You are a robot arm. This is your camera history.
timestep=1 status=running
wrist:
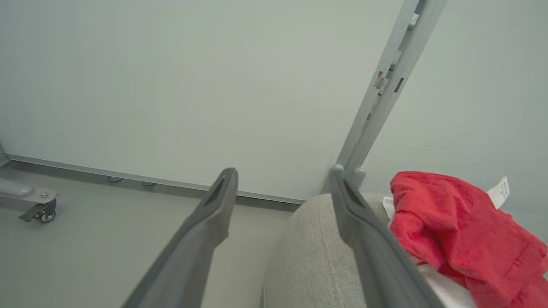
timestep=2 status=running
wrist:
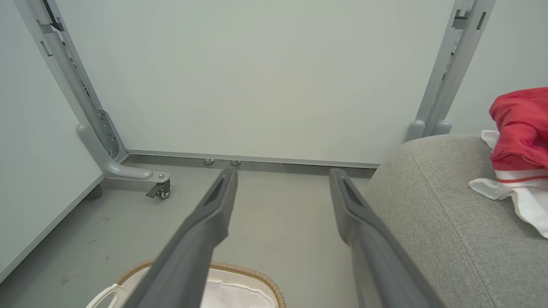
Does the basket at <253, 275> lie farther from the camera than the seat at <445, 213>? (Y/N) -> Y
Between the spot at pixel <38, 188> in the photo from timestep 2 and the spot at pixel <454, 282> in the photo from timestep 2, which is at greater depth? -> The spot at pixel <38, 188> in the photo from timestep 2
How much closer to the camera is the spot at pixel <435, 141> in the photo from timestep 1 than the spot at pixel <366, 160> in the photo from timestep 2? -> 102 millimeters
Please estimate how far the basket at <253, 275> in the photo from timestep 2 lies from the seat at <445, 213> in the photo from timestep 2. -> 298 millimeters
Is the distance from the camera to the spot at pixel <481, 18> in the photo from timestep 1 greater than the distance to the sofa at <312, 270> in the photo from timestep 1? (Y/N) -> Y
